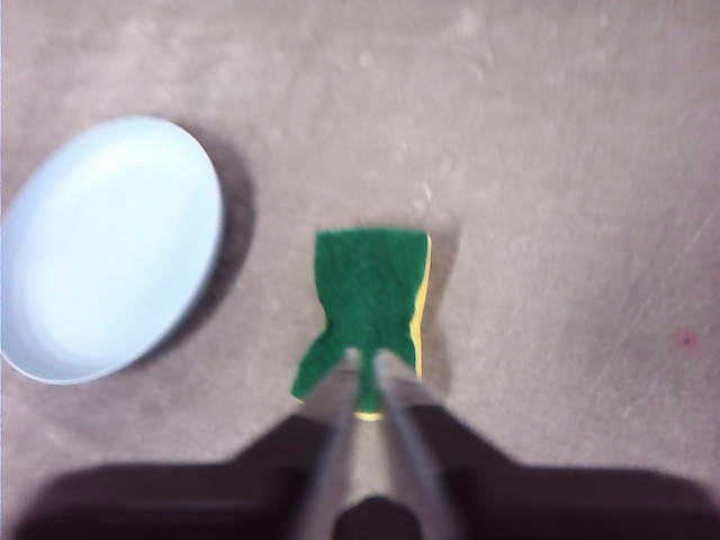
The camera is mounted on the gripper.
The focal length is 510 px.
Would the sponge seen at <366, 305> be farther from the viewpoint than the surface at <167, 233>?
no
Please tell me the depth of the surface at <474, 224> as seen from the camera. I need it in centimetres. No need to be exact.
30
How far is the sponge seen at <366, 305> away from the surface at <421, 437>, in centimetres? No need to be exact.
19
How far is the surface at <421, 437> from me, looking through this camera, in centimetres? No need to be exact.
9
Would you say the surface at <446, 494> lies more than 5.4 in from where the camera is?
no
